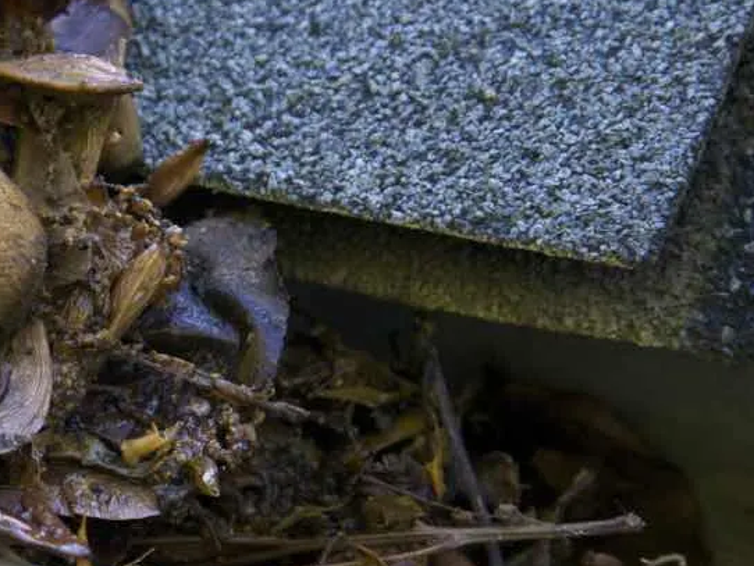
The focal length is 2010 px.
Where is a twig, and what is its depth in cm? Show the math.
Pixel: (427, 534)
Opposite edges: (134, 541), (640, 526)
Apparent span = √((640 − 134)² + (541 − 526)²) = 506 px
Physical span ≈ 10.9 cm
Distance = focal length × physical span ÷ apparent span = 2010 × 10.9 ÷ 506 = 43.3 cm
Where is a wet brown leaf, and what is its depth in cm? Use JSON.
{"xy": [28, 70], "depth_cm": 43.9}
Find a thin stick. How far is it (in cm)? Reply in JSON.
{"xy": [441, 545], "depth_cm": 44.0}
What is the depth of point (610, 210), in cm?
43.4
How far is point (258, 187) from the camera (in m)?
0.465
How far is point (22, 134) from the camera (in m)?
0.443
